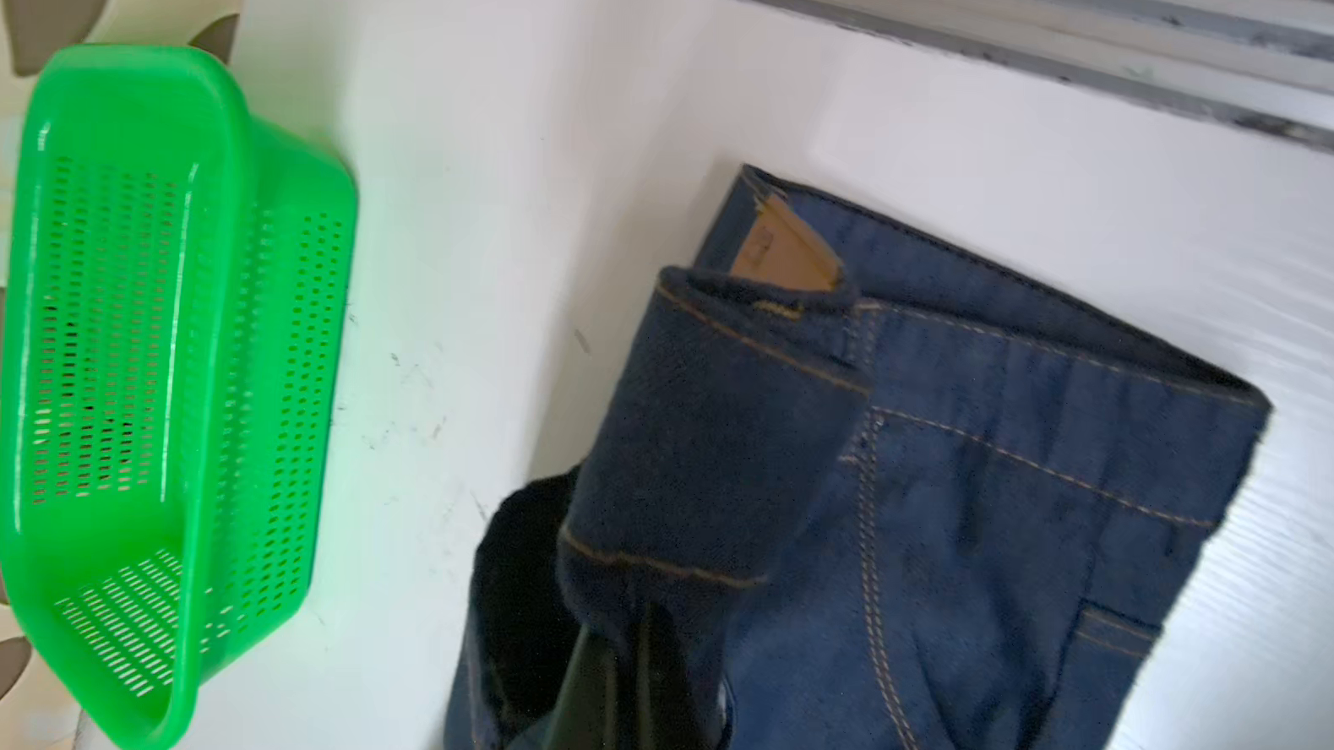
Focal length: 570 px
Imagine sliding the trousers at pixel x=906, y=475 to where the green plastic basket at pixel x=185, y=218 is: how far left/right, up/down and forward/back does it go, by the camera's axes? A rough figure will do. left by 459 millimetres / up by 132 millimetres / forward by 229 millimetres
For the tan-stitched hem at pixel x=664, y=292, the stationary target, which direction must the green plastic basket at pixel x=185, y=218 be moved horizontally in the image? right
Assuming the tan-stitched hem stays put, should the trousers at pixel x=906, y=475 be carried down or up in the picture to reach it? up
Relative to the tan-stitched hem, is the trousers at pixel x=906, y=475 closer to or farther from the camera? farther
